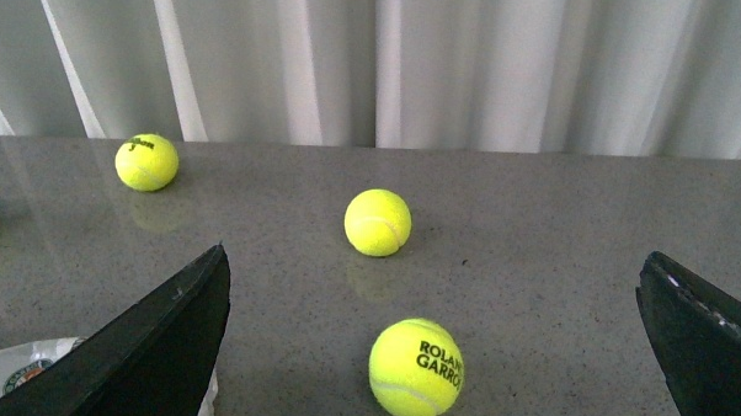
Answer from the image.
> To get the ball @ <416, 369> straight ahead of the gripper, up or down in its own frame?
Down.
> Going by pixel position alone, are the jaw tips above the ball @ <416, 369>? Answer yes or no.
Yes.
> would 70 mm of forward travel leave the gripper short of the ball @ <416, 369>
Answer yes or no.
Yes.
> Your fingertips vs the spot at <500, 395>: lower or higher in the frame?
Higher.
